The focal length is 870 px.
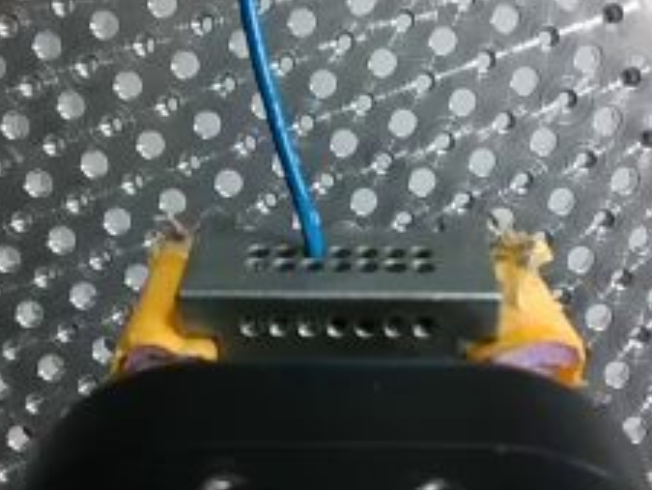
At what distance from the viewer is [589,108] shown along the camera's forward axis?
0.888ft

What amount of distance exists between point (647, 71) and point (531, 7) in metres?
0.041

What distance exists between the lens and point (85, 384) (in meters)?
0.303

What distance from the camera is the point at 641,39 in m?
0.265

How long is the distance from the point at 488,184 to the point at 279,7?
0.087m

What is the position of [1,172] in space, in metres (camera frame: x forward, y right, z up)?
(0.290, -0.108, 0.024)

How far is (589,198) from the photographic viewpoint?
0.276 metres

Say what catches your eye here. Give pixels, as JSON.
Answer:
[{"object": "connector", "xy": [337, 282]}, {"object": "thin blue cable", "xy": [268, 79]}]

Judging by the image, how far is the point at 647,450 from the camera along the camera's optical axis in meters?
0.291

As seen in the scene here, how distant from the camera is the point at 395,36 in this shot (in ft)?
0.890

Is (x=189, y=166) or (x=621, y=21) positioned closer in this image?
(x=621, y=21)

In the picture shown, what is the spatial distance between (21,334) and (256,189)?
0.315ft

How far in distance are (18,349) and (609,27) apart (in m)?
0.222

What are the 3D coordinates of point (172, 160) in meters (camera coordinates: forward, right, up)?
(0.284, -0.050, 0.028)

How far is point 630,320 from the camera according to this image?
11.12 inches

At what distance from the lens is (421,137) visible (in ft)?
0.908
